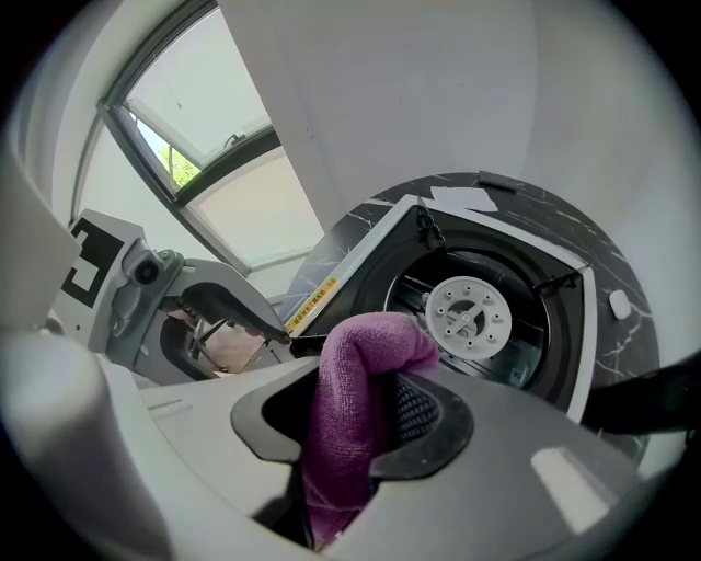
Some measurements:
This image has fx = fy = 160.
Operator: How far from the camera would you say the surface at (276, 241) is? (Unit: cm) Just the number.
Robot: 119.1
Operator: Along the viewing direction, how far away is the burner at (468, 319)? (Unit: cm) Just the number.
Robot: 11.3
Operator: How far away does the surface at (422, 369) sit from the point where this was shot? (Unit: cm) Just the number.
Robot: 7.6
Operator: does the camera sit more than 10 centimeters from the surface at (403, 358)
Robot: nope
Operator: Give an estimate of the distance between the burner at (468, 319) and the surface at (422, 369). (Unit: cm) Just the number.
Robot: 6.8
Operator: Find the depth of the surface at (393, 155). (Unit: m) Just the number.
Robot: 0.501
